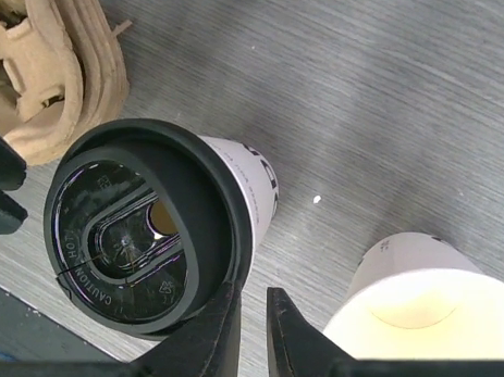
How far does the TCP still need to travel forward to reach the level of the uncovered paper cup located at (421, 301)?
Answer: 5.9 centimetres.
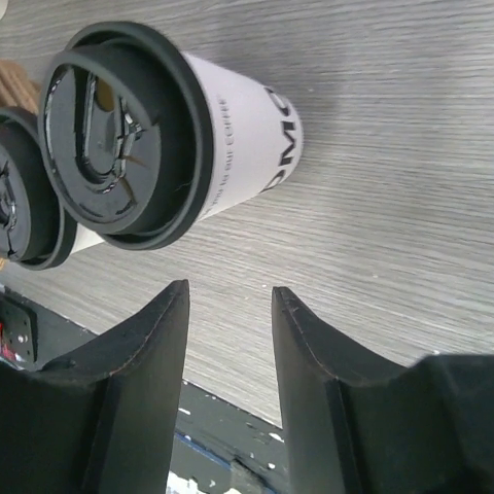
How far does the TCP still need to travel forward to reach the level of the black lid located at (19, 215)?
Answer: 6.0 centimetres.
